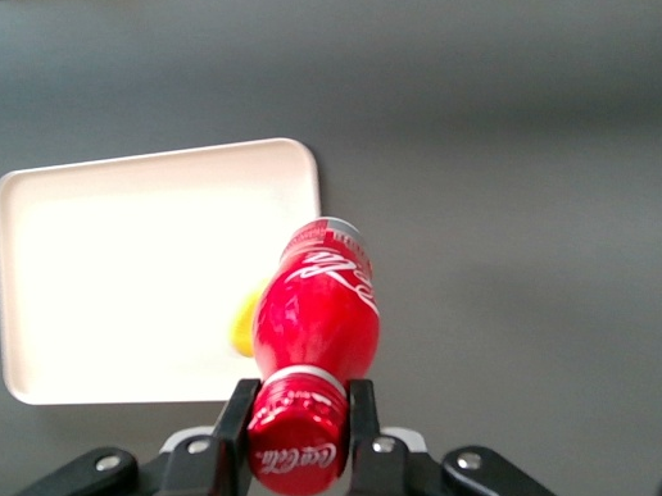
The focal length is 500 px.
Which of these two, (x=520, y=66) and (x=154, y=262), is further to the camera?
(x=154, y=262)

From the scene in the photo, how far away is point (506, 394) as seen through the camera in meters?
0.47

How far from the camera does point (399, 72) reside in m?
0.49

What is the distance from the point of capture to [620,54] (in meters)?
0.46

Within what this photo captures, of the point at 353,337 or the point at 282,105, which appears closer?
the point at 353,337

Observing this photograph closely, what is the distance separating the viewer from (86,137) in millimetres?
545

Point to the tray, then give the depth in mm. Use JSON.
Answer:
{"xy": [119, 263], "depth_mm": 536}

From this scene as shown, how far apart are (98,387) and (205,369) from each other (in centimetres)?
12.8

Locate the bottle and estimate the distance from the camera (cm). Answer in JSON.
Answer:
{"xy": [317, 315], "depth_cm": 16.1}

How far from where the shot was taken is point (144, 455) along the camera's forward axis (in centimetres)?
53.3

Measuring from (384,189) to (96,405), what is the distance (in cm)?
39.0

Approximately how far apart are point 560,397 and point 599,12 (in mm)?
370

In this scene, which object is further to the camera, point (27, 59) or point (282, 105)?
point (27, 59)

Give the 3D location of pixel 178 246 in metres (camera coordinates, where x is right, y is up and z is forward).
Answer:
(-0.162, 0.001, 0.526)

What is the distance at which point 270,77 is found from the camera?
20.21 inches

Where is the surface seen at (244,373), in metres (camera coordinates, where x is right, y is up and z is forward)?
(-0.090, -0.130, 0.514)

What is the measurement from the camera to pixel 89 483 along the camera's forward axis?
0.317 feet

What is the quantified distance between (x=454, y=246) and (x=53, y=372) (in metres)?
0.46

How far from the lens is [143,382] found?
1.745 ft
